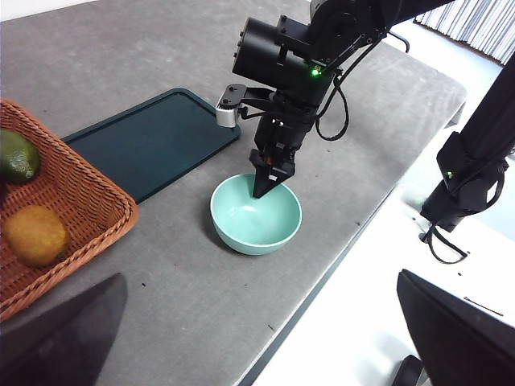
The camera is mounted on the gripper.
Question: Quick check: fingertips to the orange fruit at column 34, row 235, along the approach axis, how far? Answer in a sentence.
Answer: The remaining forward travel before the fingers are even with the orange fruit at column 34, row 235 is 0.244 metres.

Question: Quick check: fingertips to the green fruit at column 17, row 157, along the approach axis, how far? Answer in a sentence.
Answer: The remaining forward travel before the fingers are even with the green fruit at column 17, row 157 is 0.330 metres.

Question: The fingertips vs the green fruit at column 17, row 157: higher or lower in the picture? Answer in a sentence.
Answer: In the picture, the fingertips appear lower than the green fruit at column 17, row 157.

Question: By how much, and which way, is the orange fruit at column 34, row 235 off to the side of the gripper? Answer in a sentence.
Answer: Taken left-right from the claw, the orange fruit at column 34, row 235 is located 0.244 metres left.

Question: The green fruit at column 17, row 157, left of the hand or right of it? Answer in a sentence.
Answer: Measured against the claw, the green fruit at column 17, row 157 lies left.

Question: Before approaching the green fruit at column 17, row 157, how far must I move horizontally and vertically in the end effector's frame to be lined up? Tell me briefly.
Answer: Go 0.302 metres left and 0.044 metres down.

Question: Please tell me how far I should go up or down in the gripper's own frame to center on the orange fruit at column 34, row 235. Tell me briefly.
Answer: You'd move 0.107 metres down.

